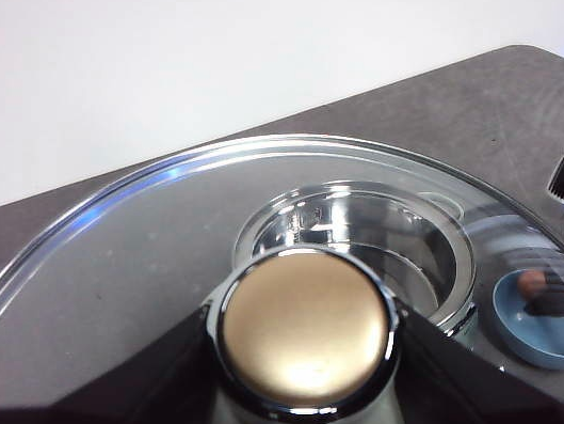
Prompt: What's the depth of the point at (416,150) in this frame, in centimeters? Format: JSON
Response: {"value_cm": 82.9}

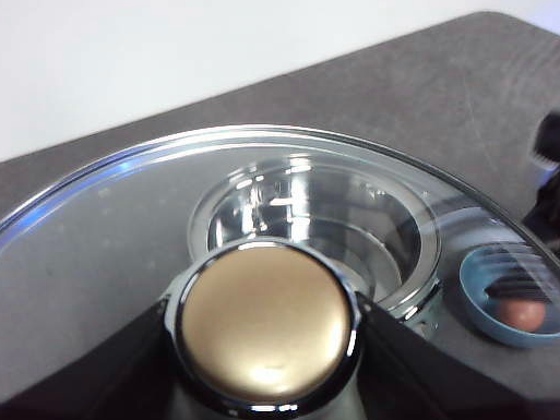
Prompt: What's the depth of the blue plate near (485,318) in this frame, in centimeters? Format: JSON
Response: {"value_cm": 48.8}

